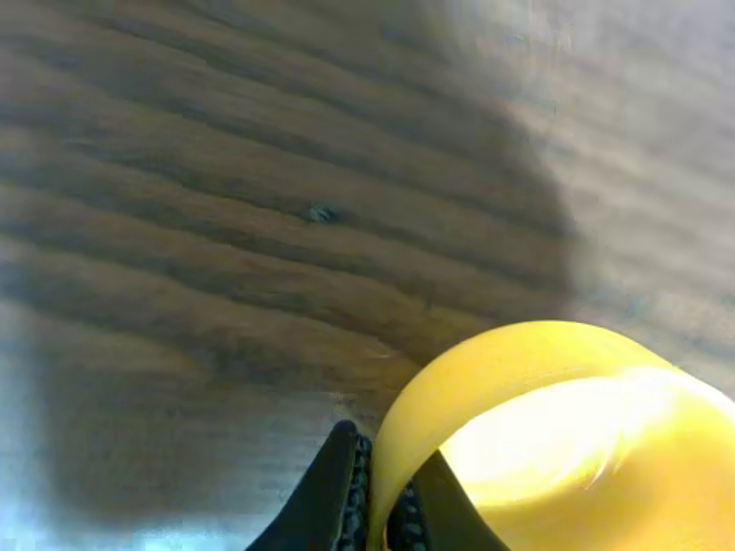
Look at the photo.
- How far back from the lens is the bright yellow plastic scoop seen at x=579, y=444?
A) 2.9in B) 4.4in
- B)
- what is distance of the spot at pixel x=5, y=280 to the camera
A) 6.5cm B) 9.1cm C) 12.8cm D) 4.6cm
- B)
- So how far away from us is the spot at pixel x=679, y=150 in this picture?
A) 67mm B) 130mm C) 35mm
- B)
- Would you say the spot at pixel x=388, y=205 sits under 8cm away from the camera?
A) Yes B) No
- B)
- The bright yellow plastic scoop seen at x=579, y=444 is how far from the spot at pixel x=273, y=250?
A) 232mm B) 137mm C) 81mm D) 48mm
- C)
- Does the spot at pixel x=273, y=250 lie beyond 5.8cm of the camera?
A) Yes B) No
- A)
